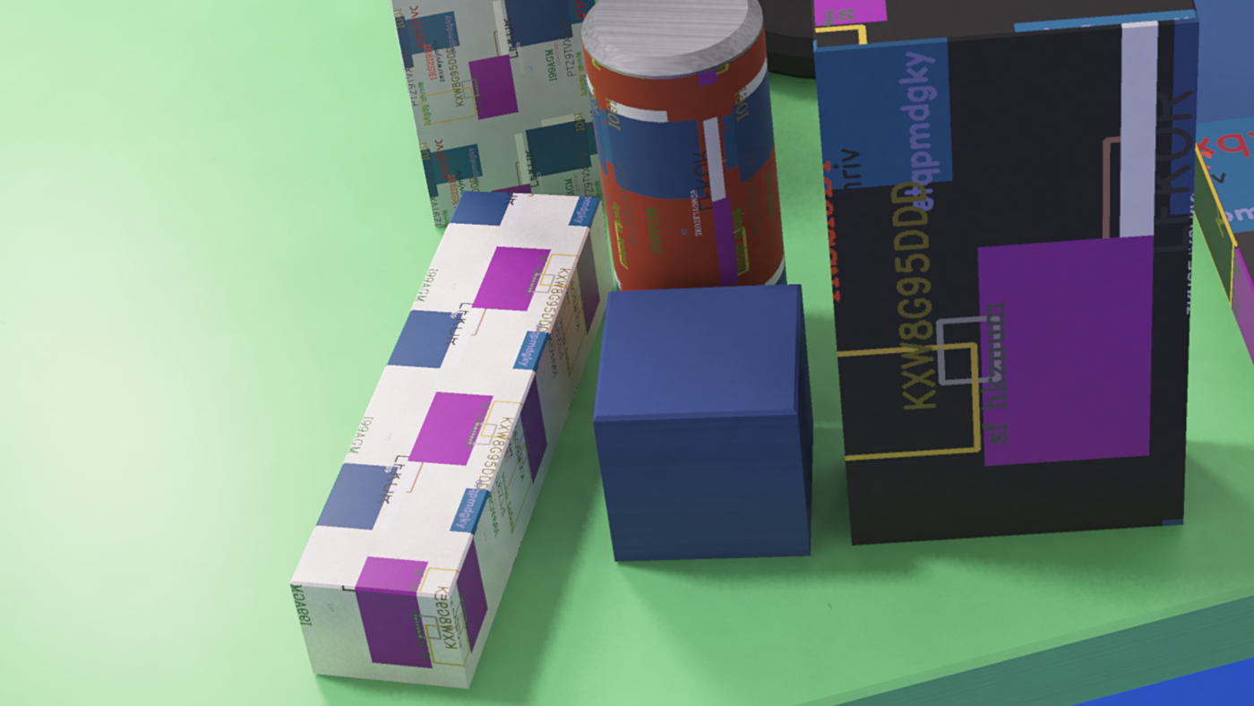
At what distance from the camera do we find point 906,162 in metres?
0.715

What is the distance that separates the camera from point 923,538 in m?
0.803

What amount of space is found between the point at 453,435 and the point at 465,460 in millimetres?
12

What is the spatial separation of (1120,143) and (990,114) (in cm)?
3.6

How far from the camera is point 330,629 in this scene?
775 millimetres

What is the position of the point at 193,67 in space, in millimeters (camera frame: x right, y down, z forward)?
(-165, -109, 1042)

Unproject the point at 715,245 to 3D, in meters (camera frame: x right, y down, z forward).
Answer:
(0.026, -0.032, 0.814)

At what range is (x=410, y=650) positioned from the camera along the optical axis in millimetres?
773

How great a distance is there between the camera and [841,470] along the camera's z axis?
2.729 ft

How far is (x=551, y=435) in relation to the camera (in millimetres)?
847

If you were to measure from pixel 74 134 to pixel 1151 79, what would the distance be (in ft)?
1.528

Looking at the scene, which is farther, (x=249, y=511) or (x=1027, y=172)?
(x=249, y=511)

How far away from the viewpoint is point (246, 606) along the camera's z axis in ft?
2.673

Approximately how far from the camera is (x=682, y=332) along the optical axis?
79.9 cm

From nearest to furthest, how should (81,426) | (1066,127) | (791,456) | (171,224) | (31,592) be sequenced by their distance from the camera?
(1066,127)
(791,456)
(31,592)
(81,426)
(171,224)

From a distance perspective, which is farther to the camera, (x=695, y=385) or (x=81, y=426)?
(x=81, y=426)

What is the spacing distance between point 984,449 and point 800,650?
78 millimetres
